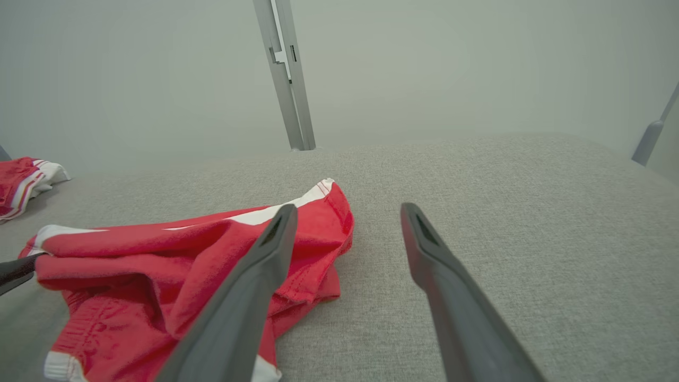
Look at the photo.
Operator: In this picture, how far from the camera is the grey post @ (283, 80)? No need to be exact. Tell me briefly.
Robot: Depth: 66 cm.
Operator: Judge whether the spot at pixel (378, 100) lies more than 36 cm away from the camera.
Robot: Yes.
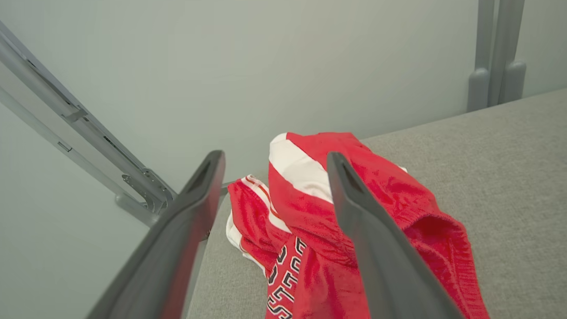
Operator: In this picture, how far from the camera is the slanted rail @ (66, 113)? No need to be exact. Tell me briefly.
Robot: Depth: 62 cm.
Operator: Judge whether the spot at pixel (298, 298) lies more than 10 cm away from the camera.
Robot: Yes.
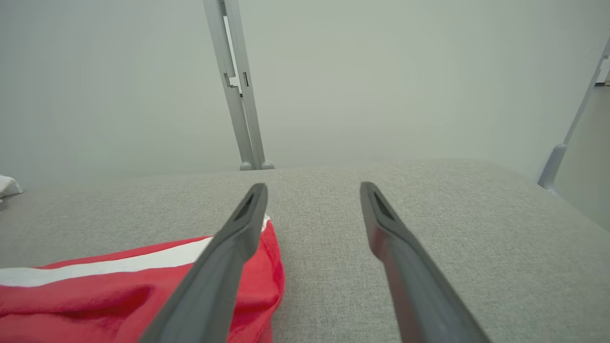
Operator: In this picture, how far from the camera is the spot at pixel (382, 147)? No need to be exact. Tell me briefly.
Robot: Depth: 71 cm.
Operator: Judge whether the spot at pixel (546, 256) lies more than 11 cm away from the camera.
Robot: Yes.
